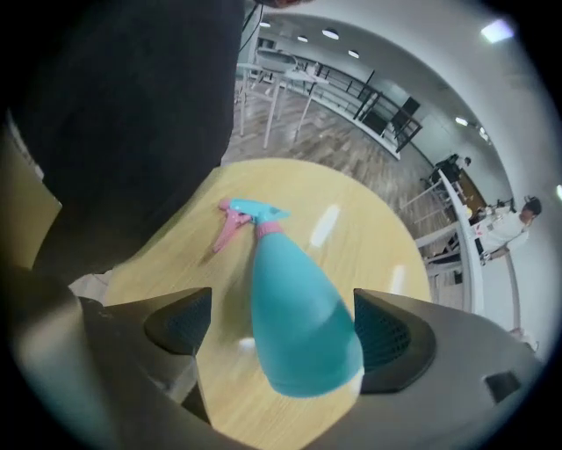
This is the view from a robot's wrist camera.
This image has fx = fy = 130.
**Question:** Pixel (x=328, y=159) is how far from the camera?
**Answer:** 174 centimeters

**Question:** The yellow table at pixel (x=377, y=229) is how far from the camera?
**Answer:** 29 centimeters

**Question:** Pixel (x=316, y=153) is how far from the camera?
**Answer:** 173 centimeters

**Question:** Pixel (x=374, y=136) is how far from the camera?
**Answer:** 272 centimeters

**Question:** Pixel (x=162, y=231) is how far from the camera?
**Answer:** 18 centimeters

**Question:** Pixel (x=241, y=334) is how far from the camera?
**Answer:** 15 centimeters

